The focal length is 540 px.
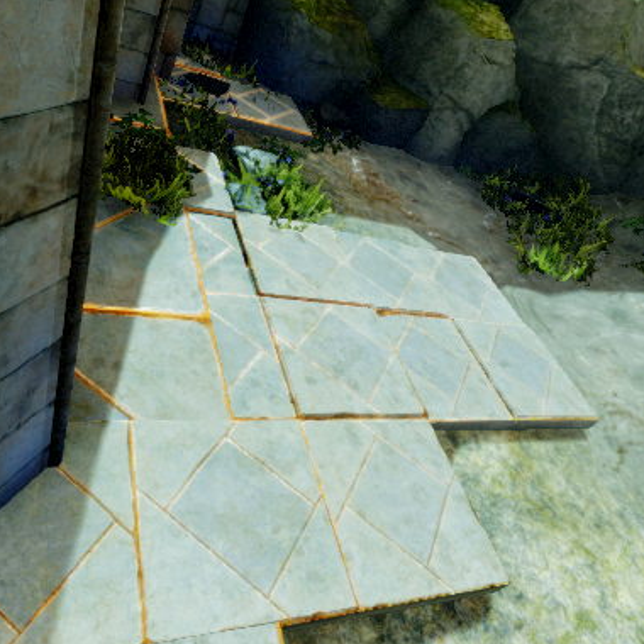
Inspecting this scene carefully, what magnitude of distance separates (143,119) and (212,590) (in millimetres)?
4511

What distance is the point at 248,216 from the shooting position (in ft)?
17.1

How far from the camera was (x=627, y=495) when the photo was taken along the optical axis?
5.28m

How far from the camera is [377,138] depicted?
8.47m

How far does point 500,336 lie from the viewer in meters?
5.86

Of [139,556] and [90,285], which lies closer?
[139,556]

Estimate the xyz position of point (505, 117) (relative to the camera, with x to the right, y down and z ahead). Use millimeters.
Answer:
(2913, -3312, 8704)

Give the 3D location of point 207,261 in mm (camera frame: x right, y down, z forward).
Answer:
(-992, -530, 4541)

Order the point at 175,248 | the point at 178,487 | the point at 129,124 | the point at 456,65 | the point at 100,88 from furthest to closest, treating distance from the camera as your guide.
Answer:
the point at 456,65 > the point at 129,124 > the point at 175,248 > the point at 178,487 > the point at 100,88

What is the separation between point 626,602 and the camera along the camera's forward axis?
4422mm

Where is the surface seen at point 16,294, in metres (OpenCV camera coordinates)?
(-1.06, -0.10, 1.78)

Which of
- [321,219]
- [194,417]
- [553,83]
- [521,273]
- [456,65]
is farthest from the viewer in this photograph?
[553,83]

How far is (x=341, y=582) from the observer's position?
320 centimetres

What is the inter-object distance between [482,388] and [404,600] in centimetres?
226

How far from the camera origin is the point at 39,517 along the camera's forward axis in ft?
8.66

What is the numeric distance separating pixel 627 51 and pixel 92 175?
9.00 metres

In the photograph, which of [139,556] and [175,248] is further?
[175,248]

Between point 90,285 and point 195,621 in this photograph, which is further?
point 90,285

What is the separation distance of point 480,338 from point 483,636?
2.71 m

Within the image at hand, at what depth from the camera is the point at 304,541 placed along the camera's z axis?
3.25m

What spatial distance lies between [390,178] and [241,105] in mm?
2421

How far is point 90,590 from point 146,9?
525cm

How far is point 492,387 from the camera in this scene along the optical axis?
522 centimetres
